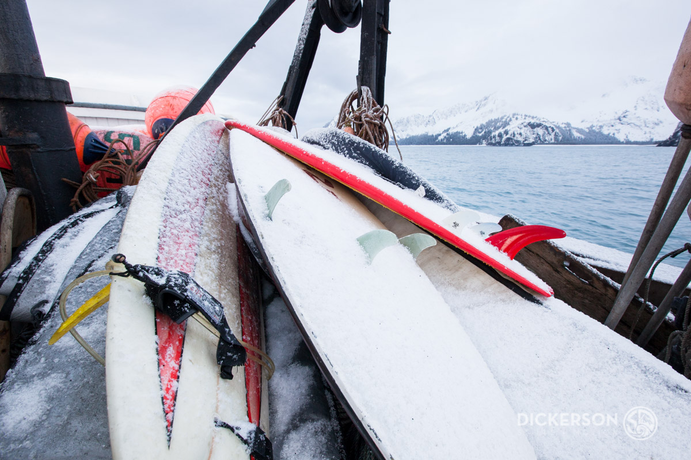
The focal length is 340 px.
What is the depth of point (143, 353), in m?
0.58
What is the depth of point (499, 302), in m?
1.02
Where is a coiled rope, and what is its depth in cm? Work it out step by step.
Pixel: (111, 168)
Opposite edges: (69, 200), (156, 140)
Apparent span = √((156 − 69)² + (200 − 140)²) = 106 px
Physical span ≈ 50.1 cm
Distance = focal length × physical span ÷ apparent span = 340 × 50.1 ÷ 106 = 160.7 cm
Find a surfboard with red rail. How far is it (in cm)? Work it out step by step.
Pixel: (413, 206)
Opposite edges: (228, 120), (551, 288)
Apparent span = √((551 − 228)² + (288 − 120)²) = 364 px
Physical span ≈ 114.3 cm
Distance = focal length × physical span ÷ apparent span = 340 × 114.3 ÷ 364 = 106.8 cm
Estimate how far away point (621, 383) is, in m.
0.82
